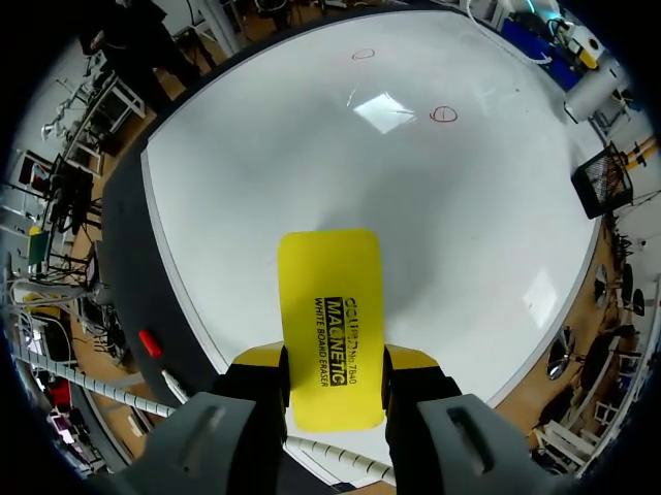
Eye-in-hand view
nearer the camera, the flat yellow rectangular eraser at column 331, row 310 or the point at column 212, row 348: The flat yellow rectangular eraser at column 331, row 310.
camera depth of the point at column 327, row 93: 20.3 centimetres.
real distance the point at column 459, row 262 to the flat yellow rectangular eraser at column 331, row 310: 12.8 centimetres.
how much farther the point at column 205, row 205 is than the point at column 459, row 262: 3.4 centimetres.
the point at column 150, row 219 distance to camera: 20.5 centimetres.
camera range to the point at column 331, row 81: 20.7 centimetres.
